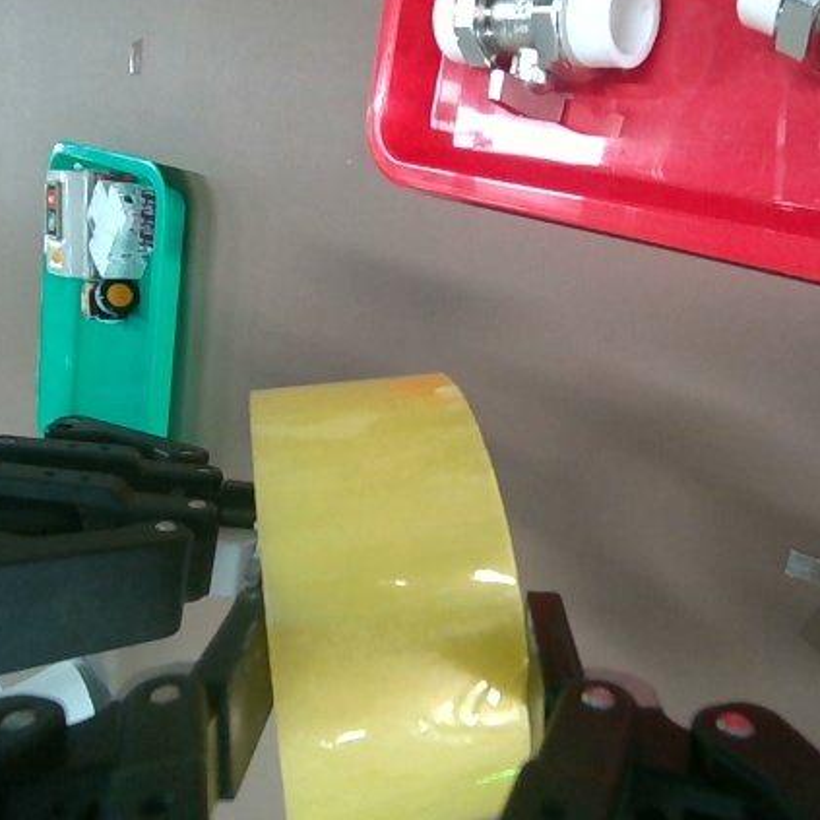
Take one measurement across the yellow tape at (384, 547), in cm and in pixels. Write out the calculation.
True size: about 4.6 cm
Opposite edges: (266, 615), (521, 591)
Size in pixels = sqrt((521 - 266)^2 + (615 - 591)^2) = 256 px
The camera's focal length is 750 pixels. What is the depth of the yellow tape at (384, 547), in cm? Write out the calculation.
Depth = focal length * true size / size in pixels = 750 * 4.6 / 256 = 13.5 cm
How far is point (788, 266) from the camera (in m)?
0.274
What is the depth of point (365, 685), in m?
0.131
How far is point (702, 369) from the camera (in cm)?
32.2
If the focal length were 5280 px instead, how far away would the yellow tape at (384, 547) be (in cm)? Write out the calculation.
Depth = focal length * true size / size in pixels = 5280 * 4.6 / 256 = 94.9 cm
